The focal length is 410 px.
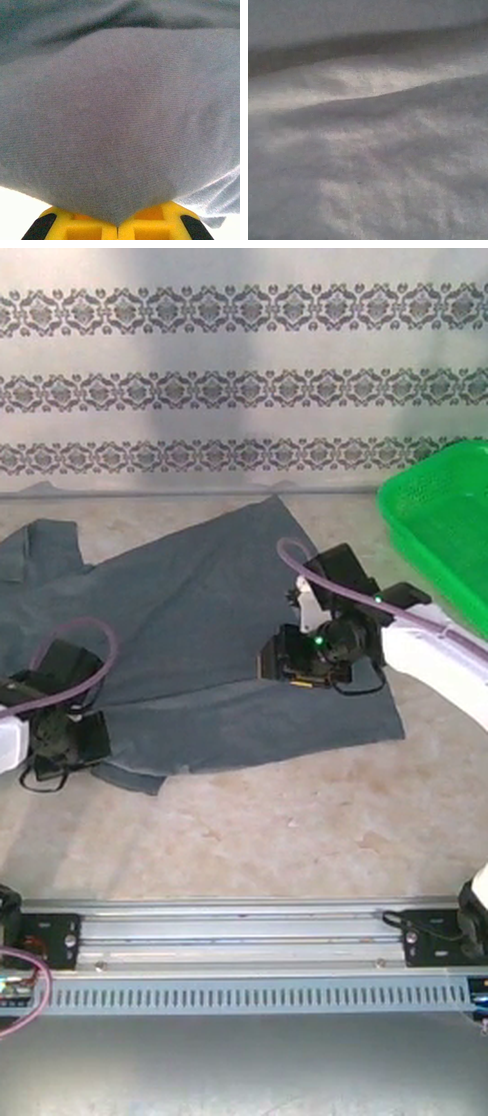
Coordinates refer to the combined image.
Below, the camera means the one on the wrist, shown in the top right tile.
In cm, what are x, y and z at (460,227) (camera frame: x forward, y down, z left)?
(18.7, 4.9, -4.2)

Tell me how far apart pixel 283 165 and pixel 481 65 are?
12.1 cm

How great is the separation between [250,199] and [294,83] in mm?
80

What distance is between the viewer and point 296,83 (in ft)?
0.711

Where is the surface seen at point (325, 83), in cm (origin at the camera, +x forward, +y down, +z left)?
(20.8, -1.8, 2.1)

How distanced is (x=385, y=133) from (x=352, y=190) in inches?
1.44

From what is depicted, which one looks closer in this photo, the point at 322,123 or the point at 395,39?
the point at 395,39

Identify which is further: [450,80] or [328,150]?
[328,150]

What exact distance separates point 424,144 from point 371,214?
4.8 cm

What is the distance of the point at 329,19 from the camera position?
0.662ft

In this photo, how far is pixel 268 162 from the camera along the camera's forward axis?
0.235 m

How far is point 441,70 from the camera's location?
0.590 ft

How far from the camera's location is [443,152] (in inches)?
7.29

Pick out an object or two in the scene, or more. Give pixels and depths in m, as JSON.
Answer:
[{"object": "t-shirt", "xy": [384, 88], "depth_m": 0.194}]

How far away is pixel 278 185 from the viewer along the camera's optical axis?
0.768 feet

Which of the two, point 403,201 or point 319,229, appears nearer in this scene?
point 403,201

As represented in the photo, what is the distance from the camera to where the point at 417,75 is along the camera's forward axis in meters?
0.185

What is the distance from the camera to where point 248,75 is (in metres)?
0.232
